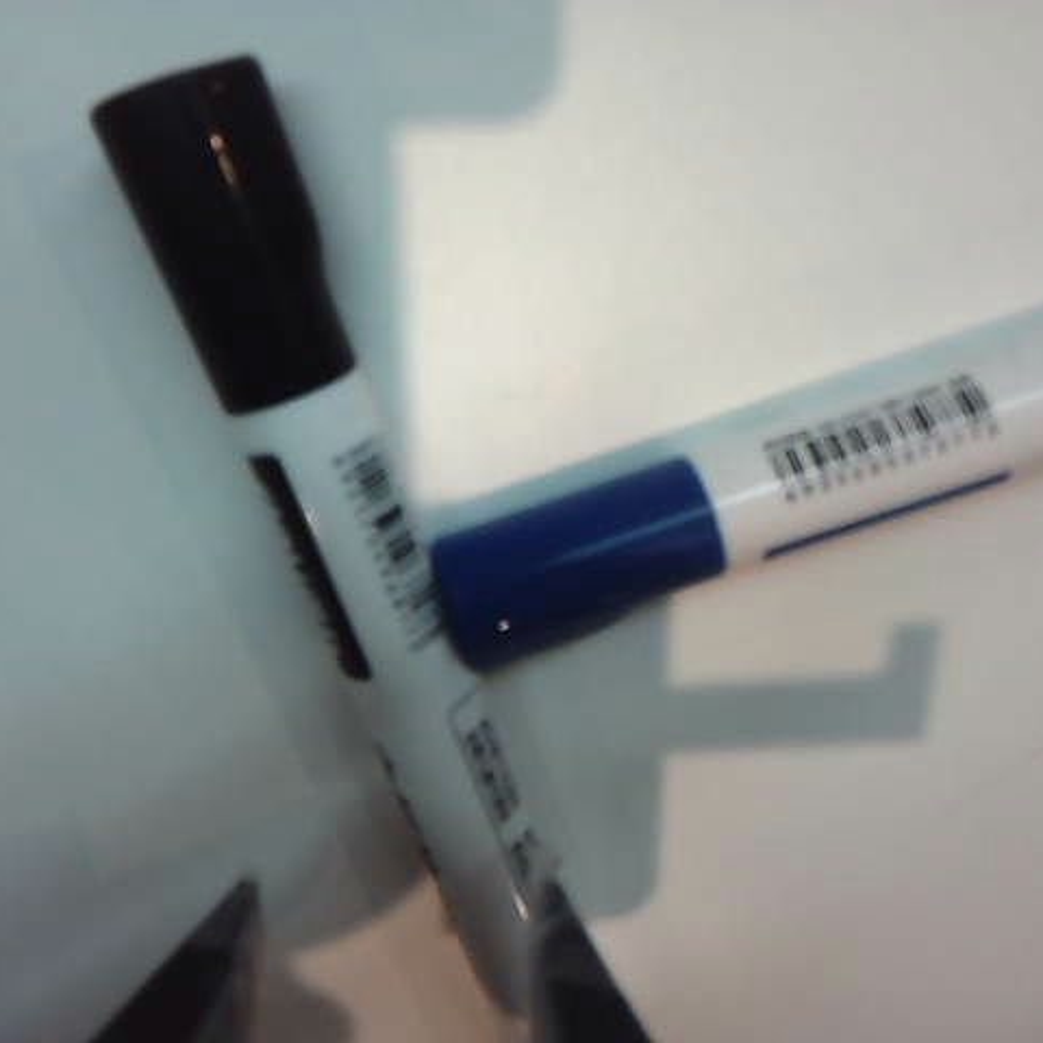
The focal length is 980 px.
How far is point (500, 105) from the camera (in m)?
0.107
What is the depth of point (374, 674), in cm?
10.9
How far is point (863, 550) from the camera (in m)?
0.128
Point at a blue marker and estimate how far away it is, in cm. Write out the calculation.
Pixel: (918, 429)
Edge pixels: (788, 391), (840, 534)
Size in the image = √((840 − 788)² + (534 − 391)²) = 152 px
True size ≈ 1.8 cm
Distance from the camera = focal length × true size ÷ size in the image = 980 × 1.8 ÷ 152 = 11.6 cm
